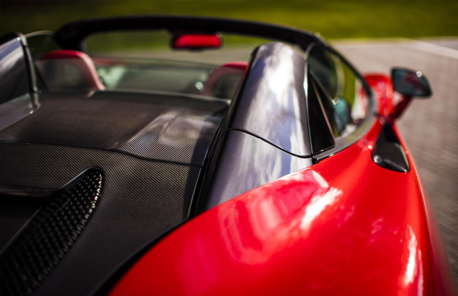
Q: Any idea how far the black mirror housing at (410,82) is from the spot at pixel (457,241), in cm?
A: 79.2cm
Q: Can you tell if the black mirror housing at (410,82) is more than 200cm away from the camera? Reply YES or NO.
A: YES
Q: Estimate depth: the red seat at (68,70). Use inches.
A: 89.4in
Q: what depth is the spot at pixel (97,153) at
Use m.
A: 1.519m
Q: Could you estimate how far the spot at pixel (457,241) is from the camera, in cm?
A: 255.6cm
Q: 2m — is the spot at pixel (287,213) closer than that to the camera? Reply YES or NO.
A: YES
